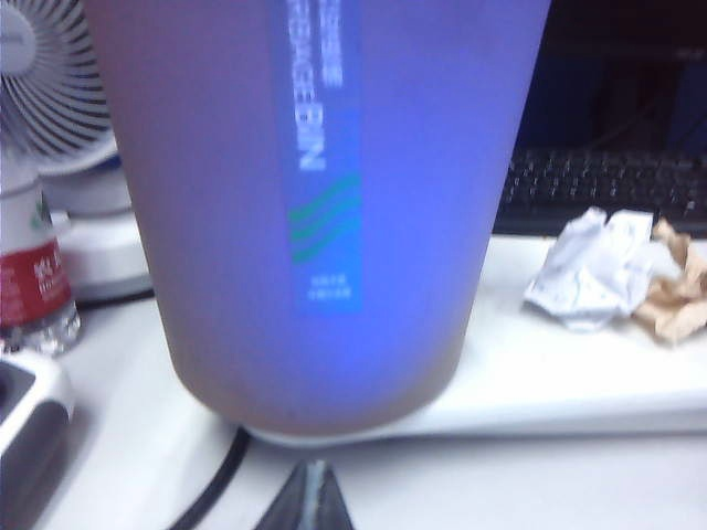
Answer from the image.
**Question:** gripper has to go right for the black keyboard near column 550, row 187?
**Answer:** yep

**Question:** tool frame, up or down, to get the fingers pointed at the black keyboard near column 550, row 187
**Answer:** down

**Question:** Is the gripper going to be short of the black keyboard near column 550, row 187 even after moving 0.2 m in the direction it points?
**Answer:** yep

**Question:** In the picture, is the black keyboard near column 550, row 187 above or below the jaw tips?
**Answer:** above

